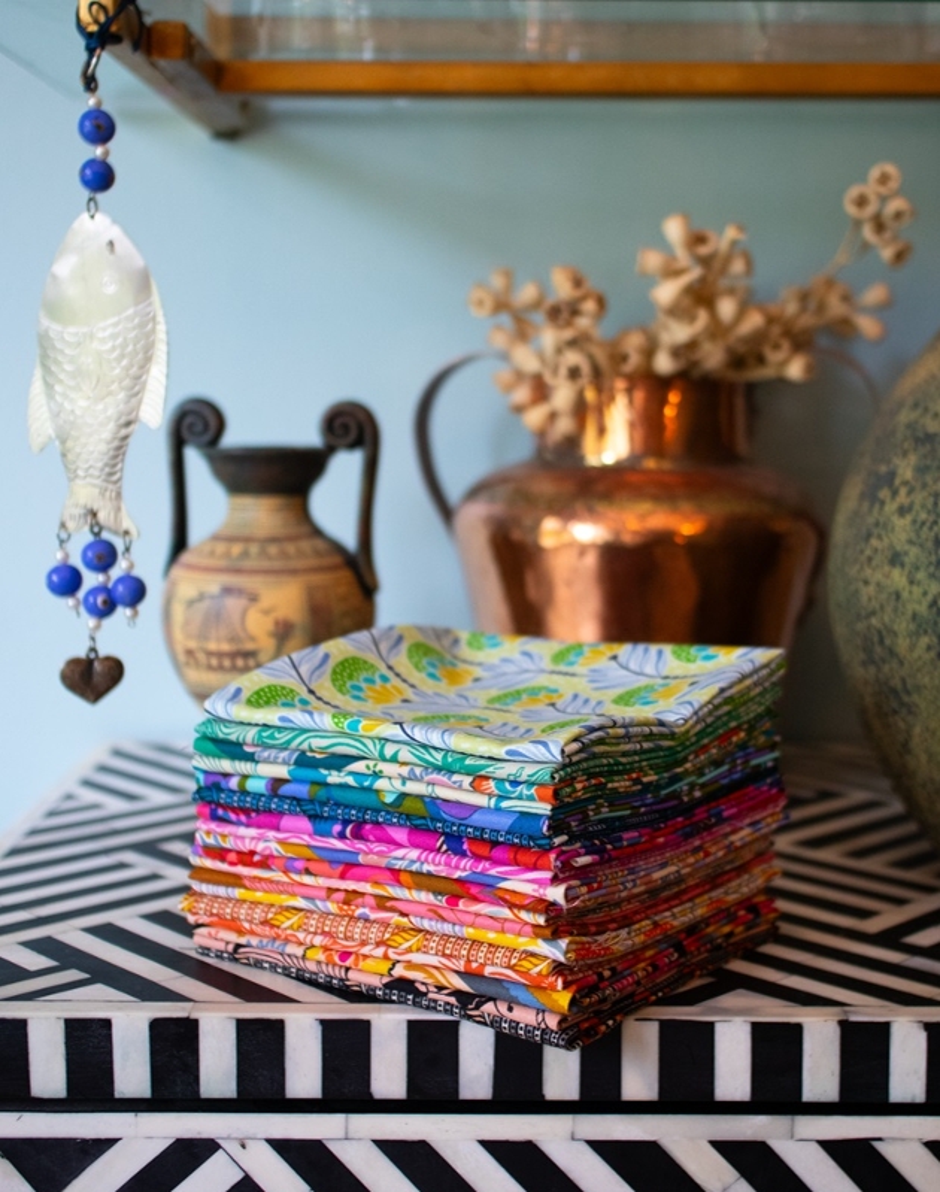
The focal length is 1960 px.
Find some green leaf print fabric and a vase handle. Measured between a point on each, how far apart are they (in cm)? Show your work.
Green leaf print fabric: pixel (493, 692), depth ≈ 95.3 cm
Vase handle: pixel (351, 437), depth ≈ 118.4 cm
Offset in the image plane ≈ 16.5 cm
Depth offset = 118.4 − 95.3 = 23.1 cm
Total distance = √(offset in the image plane² + depth offset²) = √(16.5² + 23.1²) = 28.4 cm
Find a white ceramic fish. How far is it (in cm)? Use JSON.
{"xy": [97, 367], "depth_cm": 93.5}
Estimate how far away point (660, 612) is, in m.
1.14
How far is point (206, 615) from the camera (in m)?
1.13
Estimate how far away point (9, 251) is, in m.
1.24
